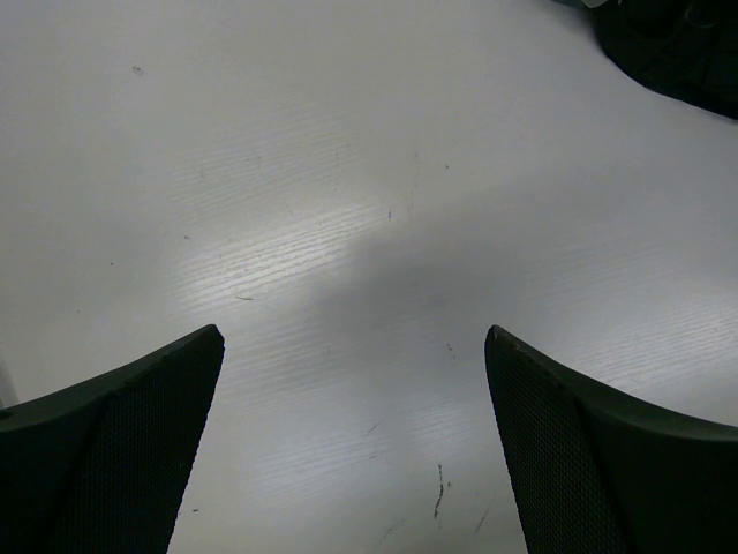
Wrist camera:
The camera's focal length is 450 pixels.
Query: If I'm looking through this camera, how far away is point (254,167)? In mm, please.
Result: 307
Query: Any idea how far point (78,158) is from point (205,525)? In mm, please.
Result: 271
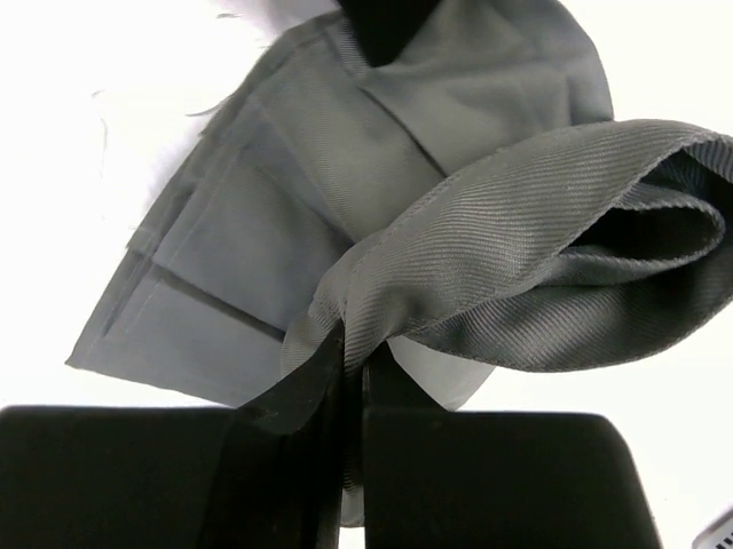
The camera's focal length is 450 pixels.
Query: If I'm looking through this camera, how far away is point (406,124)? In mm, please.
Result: 228
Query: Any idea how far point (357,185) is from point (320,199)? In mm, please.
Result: 21
